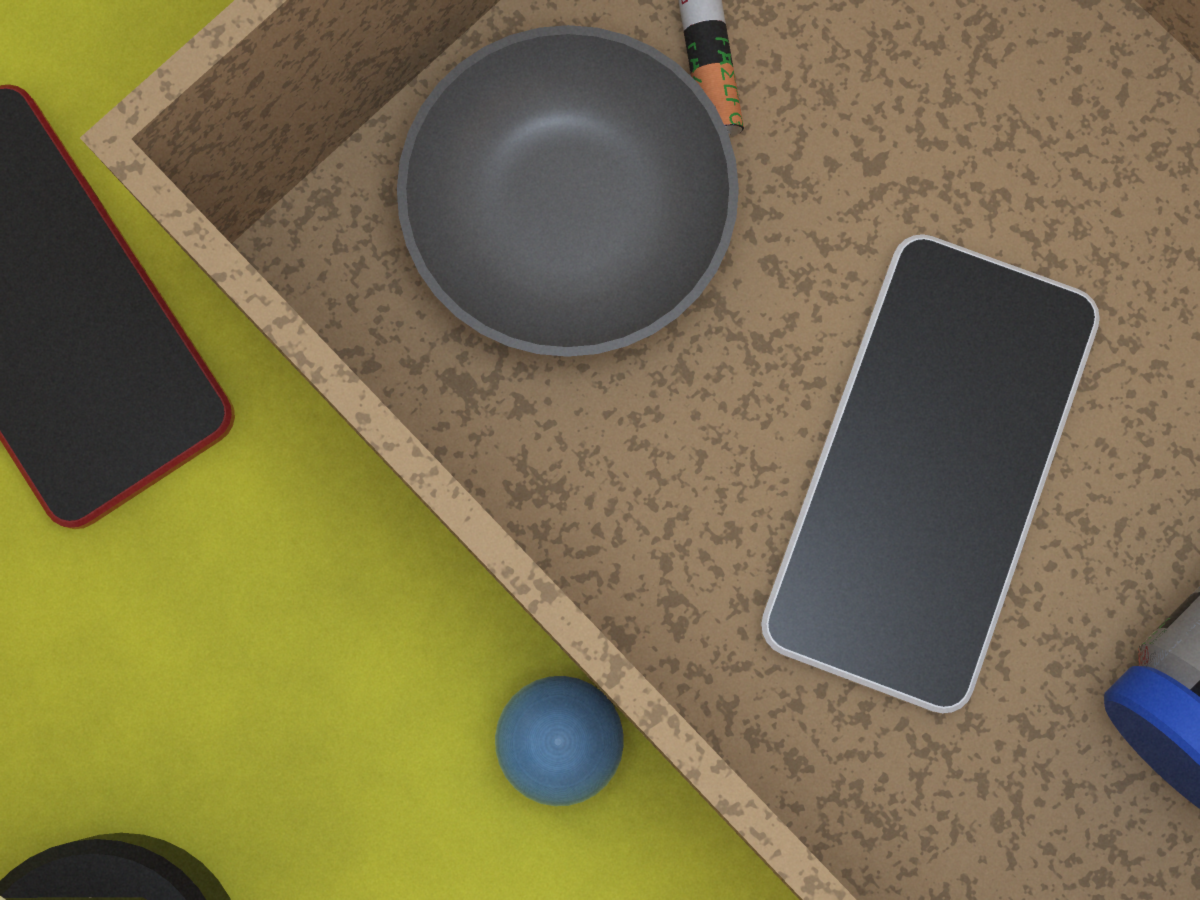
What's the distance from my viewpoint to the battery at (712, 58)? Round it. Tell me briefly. 0.58 metres, roughly.
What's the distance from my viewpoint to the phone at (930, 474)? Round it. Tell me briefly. 0.57 metres, roughly.
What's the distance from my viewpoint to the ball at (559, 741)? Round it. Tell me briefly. 0.53 metres, roughly.
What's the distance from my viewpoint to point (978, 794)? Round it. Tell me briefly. 0.56 metres, roughly.
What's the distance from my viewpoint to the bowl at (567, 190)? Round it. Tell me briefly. 0.59 metres, roughly.
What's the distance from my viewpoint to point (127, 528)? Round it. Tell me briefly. 0.58 metres, roughly.
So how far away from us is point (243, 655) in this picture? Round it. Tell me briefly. 0.57 metres or so.
